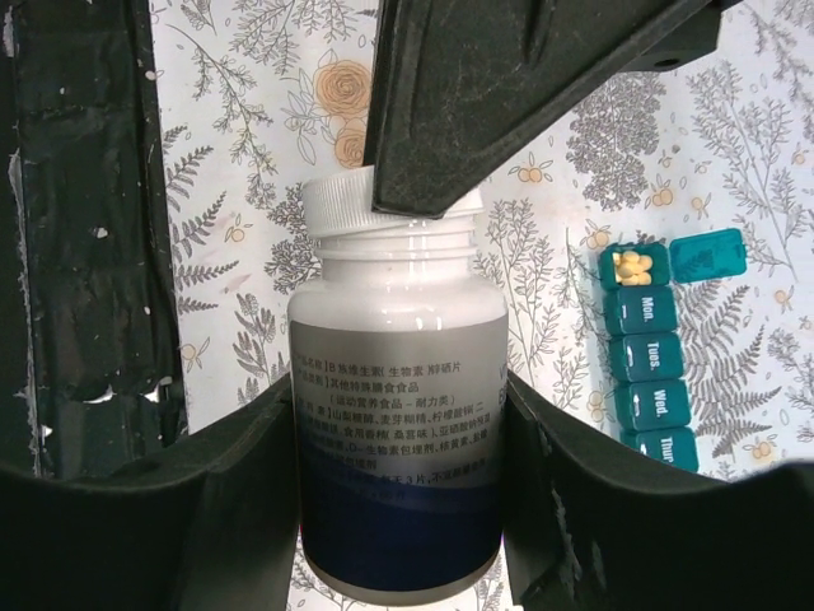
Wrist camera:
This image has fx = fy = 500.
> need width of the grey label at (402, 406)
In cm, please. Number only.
3.0
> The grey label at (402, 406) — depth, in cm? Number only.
9.5
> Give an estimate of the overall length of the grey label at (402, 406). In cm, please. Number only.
4.4
